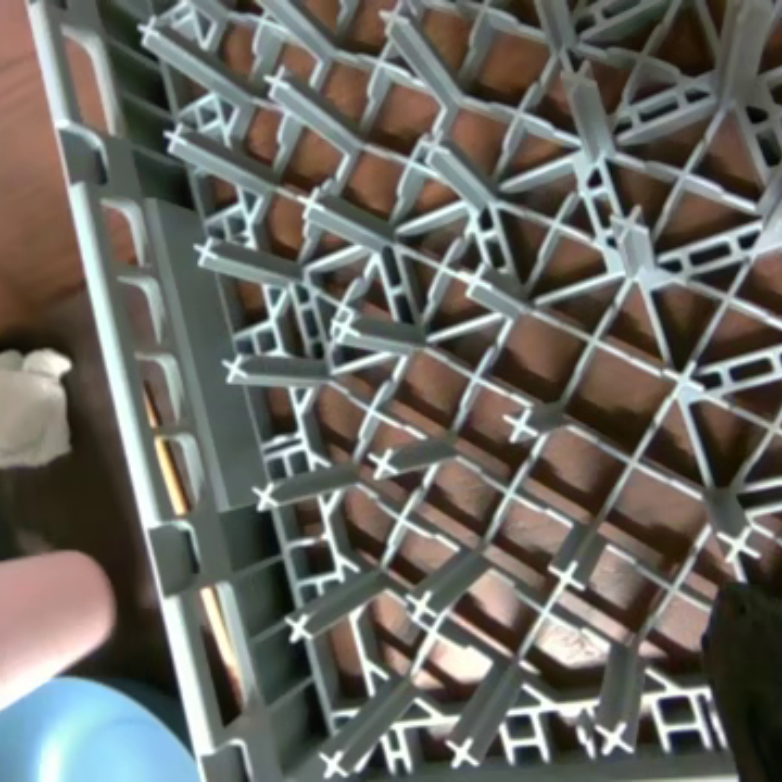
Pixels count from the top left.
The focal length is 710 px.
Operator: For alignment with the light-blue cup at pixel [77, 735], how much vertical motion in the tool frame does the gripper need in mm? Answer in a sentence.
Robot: In the wrist view, the vertical jog that puts the tool tip in line with the light-blue cup at pixel [77, 735] is 303 mm down.
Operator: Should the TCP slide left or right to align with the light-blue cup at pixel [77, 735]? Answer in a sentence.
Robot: To reach the light-blue cup at pixel [77, 735], the hand has to go left.
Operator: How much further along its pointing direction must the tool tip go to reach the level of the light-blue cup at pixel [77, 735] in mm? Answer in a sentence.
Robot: Along the tool axis, the light-blue cup at pixel [77, 735] sits beyond the tool tip by 230 mm.
